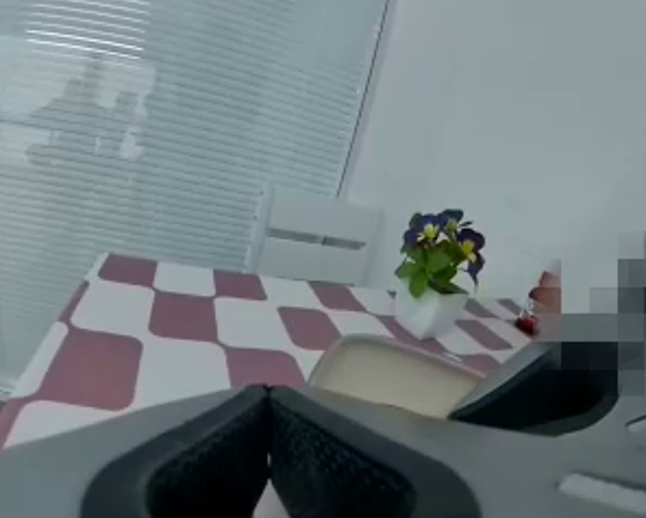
Is the case seen at (388, 371) nearer to the point the photo was taken from than pixel (199, 186)? Answer yes or no.
yes
Depth estimate for pixel (425, 255), please. Reply in plain English.
Depth: 0.372 meters.
camera distance: pixel (98, 297) less than pixel (325, 81)? Answer yes or no.
yes
i need the depth for pixel (329, 146)
Reply in plain English.
The depth is 0.848 meters.
depth from camera for pixel (283, 9)
Reply in plain English.
Looks like 0.670 meters.
Tell me the distance between the camera and pixel (194, 192). Reply in plain English.
0.753 meters from the camera.
